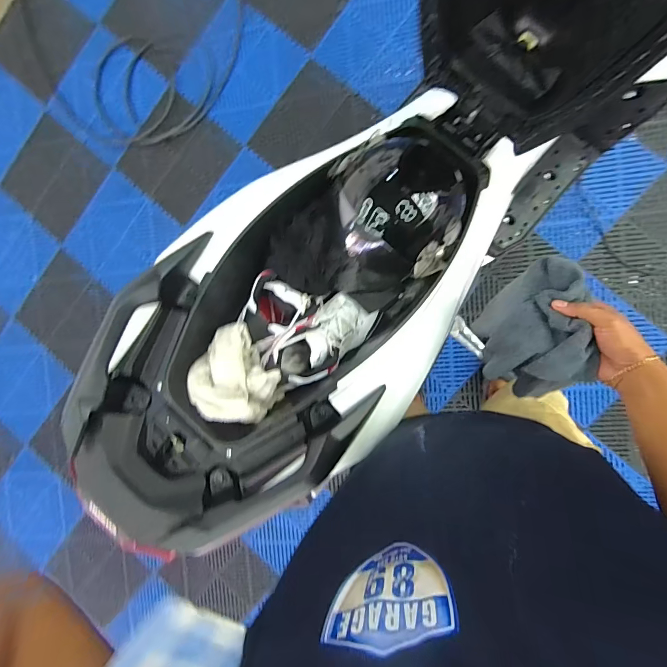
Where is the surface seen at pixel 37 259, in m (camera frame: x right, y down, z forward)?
(-1.222, -0.304, 1.547)

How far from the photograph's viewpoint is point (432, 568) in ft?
0.853

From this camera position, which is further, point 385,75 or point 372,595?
point 385,75

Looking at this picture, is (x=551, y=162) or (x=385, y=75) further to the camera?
(x=385, y=75)

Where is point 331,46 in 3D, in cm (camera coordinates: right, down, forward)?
(-0.8, -102.0, 133.3)

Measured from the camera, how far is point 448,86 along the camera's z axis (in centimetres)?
70.1

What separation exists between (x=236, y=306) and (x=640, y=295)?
129.9cm

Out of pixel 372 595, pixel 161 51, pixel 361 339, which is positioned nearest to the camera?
pixel 372 595

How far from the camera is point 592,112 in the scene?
894mm

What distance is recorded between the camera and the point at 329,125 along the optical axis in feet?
4.644

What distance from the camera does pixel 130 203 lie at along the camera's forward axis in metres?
1.488

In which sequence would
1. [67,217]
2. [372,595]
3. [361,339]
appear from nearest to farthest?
[372,595], [361,339], [67,217]

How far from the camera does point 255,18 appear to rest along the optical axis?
1.358m

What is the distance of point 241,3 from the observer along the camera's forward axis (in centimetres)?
135.9

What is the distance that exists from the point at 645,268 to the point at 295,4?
5.192 ft

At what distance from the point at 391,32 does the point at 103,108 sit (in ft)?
3.718

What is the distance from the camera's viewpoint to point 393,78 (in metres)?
1.302

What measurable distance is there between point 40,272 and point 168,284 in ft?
4.377

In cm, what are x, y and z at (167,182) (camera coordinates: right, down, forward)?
(-65.3, -59.1, 147.1)

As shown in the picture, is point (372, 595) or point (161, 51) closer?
point (372, 595)

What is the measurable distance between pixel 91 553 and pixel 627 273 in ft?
7.773

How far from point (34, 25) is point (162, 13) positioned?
563 mm

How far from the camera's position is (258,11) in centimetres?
137.6
